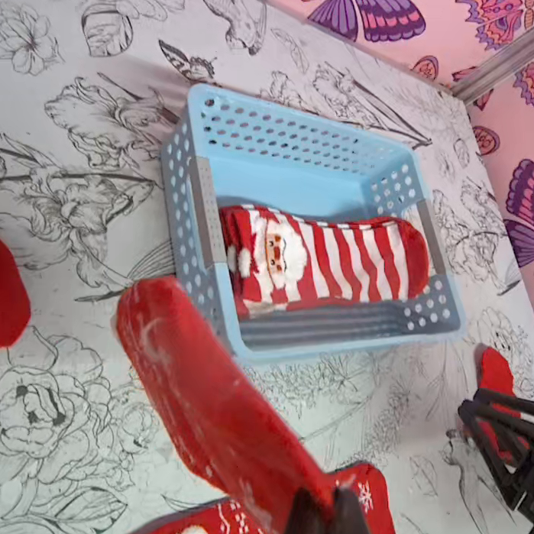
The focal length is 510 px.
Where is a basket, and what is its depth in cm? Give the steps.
Pixel: (248, 150)
Endpoints: (295, 110), (327, 351)
Size in pixels = sqrt((327 - 295)^2 + (351 - 110)^2) = 243 px
Actual size ≈ 21.7 cm
Depth = focal length * actual size / size in pixels = 510 * 21.7 / 243 = 45.5 cm
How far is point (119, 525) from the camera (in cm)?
32.9
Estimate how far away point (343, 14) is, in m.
0.752
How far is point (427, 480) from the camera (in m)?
0.521
